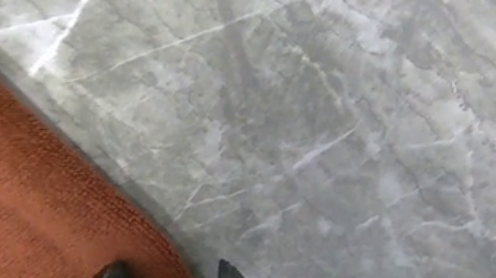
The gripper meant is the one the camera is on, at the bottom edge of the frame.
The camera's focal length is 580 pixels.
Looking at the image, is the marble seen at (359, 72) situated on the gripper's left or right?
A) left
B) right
B) right
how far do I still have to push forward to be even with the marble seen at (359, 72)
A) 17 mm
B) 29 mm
B) 29 mm
